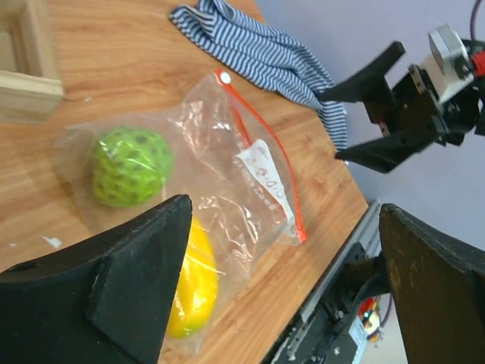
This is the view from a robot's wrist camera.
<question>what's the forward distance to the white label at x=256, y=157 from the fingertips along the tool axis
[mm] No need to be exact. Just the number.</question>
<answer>189</answer>
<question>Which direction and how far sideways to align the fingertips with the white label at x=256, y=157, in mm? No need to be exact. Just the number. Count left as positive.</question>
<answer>37</answer>
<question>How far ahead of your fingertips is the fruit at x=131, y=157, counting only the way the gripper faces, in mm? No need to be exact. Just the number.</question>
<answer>114</answer>
